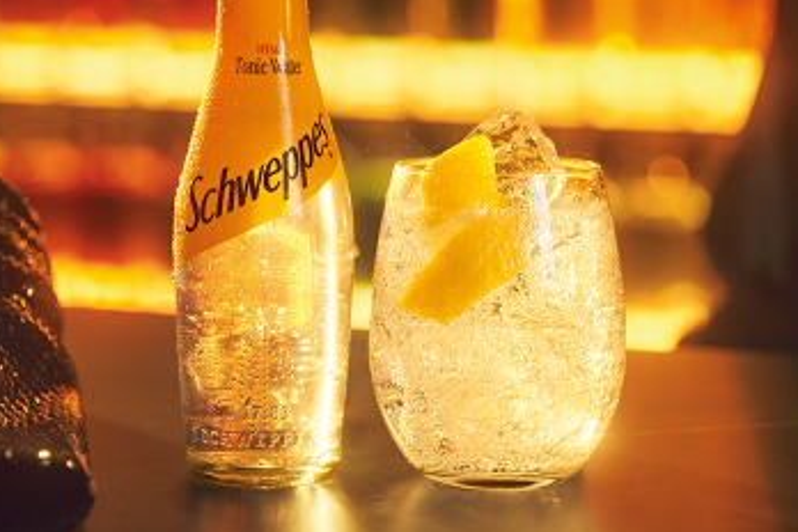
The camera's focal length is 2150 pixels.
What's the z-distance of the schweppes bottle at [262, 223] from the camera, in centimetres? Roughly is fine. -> about 68 cm
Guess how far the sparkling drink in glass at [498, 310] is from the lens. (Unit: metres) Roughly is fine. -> about 0.66 m
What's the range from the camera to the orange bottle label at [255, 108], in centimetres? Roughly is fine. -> about 69 cm
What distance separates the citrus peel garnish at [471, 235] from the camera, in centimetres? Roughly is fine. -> about 66 cm
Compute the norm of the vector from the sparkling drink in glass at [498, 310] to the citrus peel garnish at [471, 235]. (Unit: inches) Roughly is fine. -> about 1 in
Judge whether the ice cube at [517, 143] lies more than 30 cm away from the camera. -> yes
